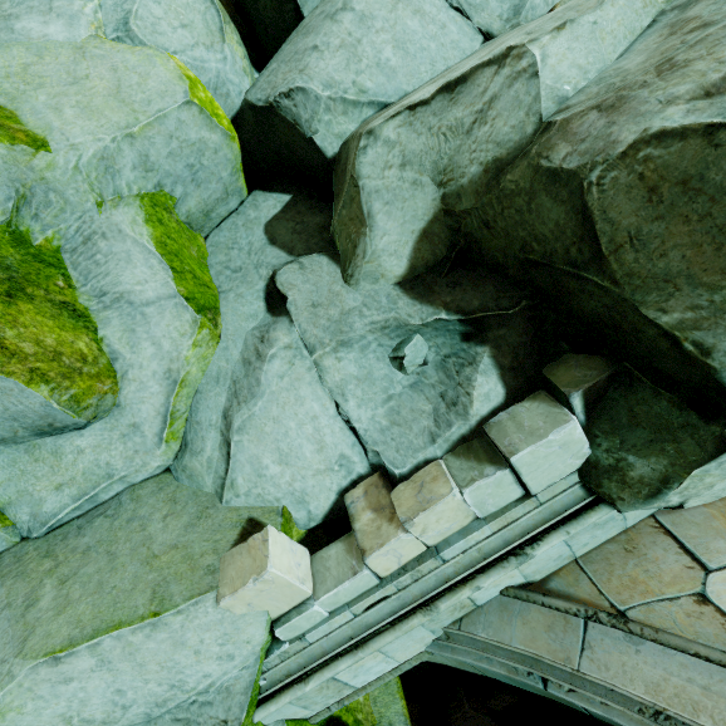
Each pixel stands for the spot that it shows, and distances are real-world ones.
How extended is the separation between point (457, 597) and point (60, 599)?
9.22 ft

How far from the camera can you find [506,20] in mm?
3550

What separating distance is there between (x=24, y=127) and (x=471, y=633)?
17.3 feet

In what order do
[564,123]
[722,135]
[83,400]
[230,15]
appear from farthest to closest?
1. [230,15]
2. [83,400]
3. [564,123]
4. [722,135]

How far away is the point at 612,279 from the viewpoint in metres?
2.06

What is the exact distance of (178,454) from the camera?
3691mm

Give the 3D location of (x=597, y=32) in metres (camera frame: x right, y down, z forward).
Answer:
(1.31, -1.85, 2.21)

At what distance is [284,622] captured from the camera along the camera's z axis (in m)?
2.93

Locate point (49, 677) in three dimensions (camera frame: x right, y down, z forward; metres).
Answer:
(-2.00, 2.00, 2.61)

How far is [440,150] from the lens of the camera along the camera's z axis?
265cm

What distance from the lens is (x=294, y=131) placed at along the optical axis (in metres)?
3.86

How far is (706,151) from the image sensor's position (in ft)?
5.39

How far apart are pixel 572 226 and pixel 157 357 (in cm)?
331

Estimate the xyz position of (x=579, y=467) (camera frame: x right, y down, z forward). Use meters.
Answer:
(1.47, 0.71, 2.73)

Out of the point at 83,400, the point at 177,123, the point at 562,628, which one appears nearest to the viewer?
the point at 562,628

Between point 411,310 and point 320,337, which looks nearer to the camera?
point 411,310

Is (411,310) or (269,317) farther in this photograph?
(269,317)

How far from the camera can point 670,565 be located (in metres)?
2.68

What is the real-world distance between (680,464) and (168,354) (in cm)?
376

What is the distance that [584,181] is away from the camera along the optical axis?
198 cm

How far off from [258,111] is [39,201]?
7.10ft

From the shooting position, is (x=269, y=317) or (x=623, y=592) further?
(x=269, y=317)

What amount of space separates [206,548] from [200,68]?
471 cm
